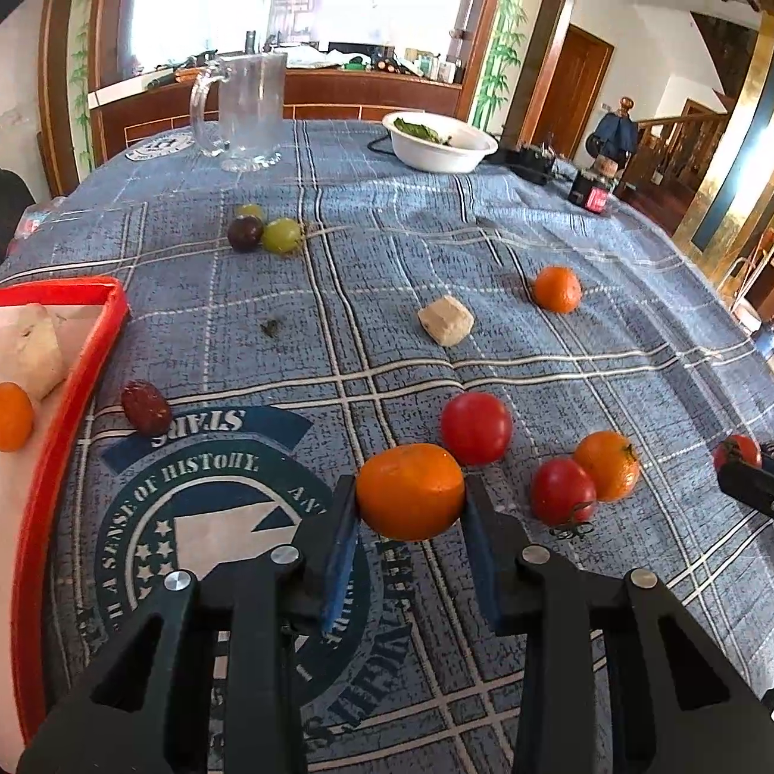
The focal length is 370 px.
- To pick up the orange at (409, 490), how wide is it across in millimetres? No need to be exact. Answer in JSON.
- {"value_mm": 33}
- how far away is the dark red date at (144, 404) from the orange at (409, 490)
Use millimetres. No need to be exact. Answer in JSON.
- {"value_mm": 126}
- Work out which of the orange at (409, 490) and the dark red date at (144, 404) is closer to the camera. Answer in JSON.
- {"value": "orange"}
